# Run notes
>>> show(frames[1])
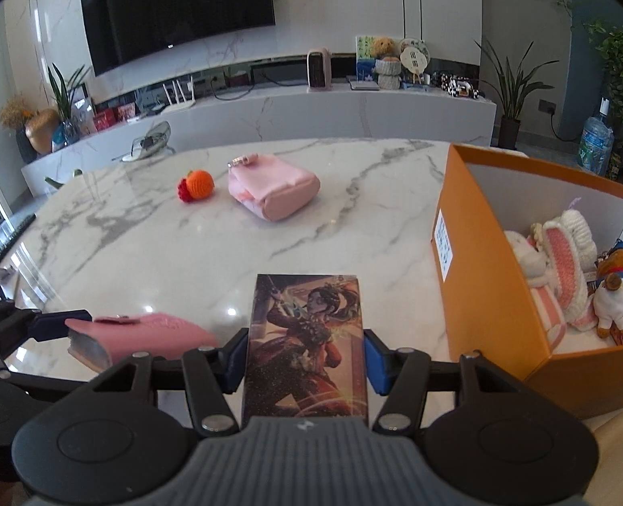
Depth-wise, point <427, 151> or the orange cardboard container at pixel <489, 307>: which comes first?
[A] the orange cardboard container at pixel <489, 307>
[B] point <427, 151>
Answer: [A] the orange cardboard container at pixel <489, 307>
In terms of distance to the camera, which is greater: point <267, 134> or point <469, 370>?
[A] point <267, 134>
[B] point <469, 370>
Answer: [A] point <267, 134>
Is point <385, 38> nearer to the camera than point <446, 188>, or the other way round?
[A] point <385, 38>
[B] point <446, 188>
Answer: [B] point <446, 188>
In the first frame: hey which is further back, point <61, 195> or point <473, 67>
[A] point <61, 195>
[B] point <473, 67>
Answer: [B] point <473, 67>
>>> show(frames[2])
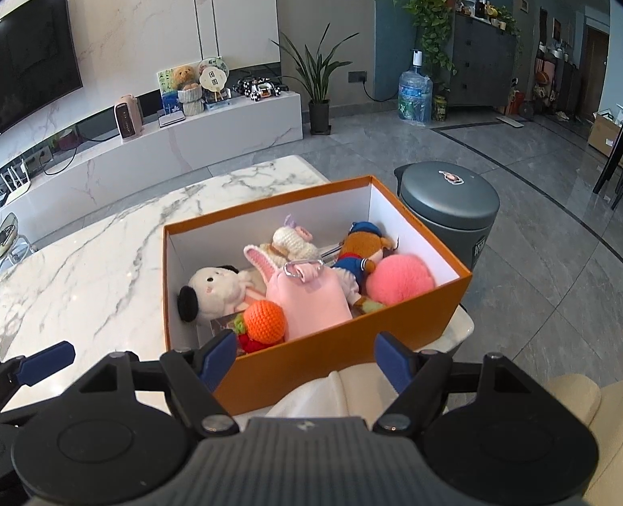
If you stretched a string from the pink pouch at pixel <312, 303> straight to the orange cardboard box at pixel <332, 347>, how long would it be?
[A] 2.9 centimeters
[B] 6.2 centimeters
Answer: [B] 6.2 centimeters
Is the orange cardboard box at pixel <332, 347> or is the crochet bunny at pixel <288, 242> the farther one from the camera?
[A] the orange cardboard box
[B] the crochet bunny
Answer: [B] the crochet bunny
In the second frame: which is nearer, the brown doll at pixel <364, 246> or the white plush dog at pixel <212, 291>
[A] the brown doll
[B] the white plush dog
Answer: [B] the white plush dog
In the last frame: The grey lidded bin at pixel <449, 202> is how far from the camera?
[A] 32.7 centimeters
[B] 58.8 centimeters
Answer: [B] 58.8 centimeters
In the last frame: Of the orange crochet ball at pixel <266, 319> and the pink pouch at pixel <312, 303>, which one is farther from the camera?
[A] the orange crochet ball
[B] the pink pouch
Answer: [B] the pink pouch
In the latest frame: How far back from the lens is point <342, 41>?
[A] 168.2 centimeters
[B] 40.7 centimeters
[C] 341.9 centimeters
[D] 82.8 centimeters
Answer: [A] 168.2 centimeters
